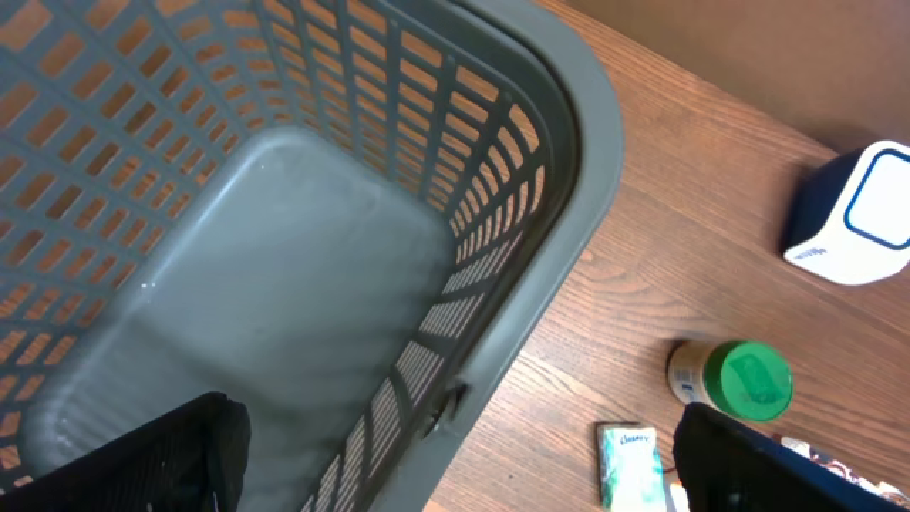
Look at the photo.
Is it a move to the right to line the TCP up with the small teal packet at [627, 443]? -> Yes
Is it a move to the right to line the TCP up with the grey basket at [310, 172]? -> No
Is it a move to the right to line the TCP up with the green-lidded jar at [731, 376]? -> Yes
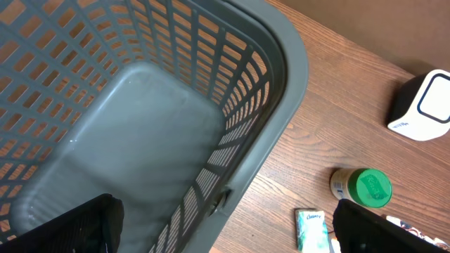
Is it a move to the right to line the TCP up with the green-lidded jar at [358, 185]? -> Yes
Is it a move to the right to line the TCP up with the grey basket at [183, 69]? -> No
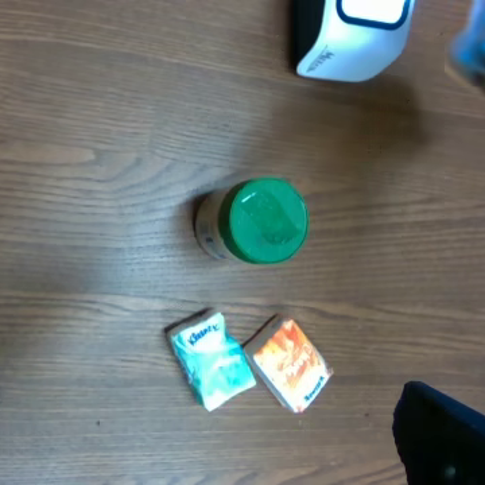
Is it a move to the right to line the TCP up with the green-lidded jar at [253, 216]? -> Yes
